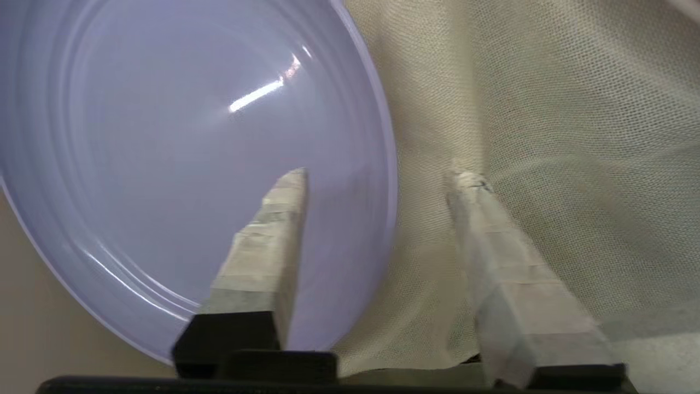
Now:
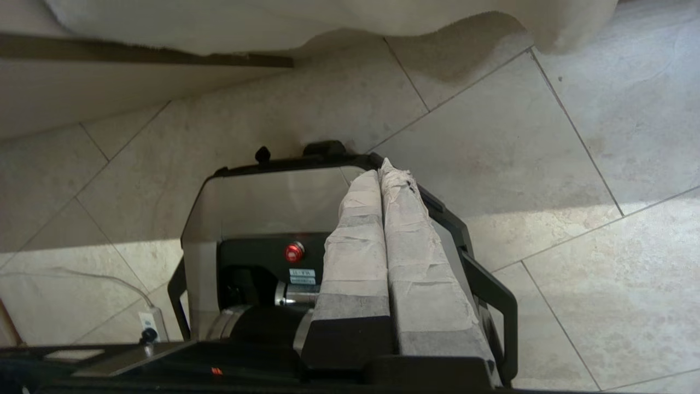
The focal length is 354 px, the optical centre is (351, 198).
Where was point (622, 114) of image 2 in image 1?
out of view
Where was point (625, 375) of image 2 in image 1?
out of view
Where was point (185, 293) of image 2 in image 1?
out of view
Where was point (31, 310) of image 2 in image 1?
out of view
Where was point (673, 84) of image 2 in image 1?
out of view
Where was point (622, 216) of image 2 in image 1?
out of view
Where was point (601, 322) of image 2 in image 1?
out of view
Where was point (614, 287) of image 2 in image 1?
out of view
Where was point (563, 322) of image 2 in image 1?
out of view
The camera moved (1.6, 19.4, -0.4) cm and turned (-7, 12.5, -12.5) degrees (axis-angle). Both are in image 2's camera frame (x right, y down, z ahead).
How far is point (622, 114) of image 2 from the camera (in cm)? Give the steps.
In image 1: out of view, so can't triangulate
Depth ≈ 54.8 cm
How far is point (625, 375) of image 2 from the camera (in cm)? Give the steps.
In image 1: out of view, so can't triangulate
Depth ≈ 69.1 cm
